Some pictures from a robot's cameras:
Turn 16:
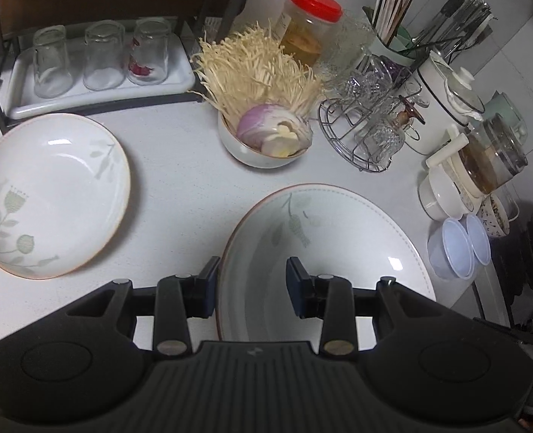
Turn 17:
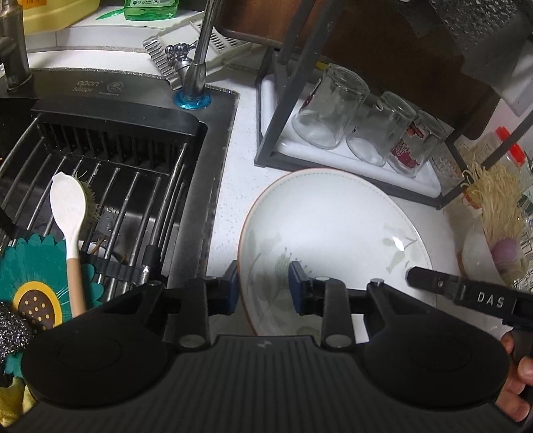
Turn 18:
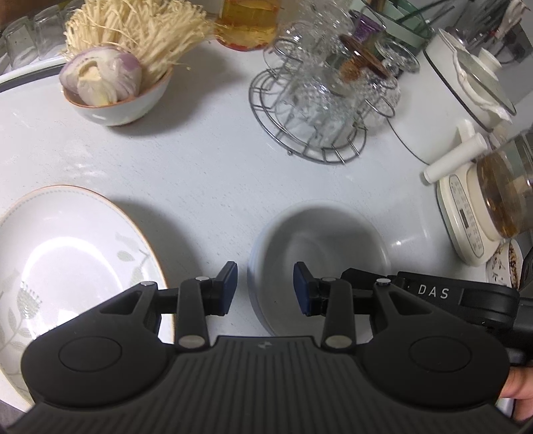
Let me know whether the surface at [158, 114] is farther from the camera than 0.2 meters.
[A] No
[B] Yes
[B] Yes
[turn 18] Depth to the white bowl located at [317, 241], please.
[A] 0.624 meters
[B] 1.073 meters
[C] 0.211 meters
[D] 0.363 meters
[C] 0.211 meters
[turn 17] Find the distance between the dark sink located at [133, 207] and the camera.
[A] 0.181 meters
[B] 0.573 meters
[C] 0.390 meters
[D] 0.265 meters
[D] 0.265 meters
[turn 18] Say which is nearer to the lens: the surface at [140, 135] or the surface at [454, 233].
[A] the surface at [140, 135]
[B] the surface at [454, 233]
[A] the surface at [140, 135]
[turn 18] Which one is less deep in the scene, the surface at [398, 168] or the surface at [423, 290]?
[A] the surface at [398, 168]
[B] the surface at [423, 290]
[B] the surface at [423, 290]
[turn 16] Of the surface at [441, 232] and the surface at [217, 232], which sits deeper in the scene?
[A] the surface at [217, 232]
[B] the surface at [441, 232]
[B] the surface at [441, 232]
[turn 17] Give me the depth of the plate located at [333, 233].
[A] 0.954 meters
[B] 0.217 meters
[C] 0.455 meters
[B] 0.217 meters
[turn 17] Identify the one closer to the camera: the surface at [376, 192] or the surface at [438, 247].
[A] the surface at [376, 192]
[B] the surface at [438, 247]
[A] the surface at [376, 192]
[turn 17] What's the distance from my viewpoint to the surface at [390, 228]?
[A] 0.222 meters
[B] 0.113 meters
[A] 0.222 meters
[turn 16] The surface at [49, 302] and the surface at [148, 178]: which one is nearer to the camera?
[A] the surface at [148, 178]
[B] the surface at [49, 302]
[B] the surface at [49, 302]
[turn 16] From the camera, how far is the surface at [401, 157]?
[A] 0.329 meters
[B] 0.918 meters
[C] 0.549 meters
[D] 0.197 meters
[C] 0.549 meters
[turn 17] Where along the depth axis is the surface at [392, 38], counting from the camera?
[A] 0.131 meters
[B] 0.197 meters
[B] 0.197 meters
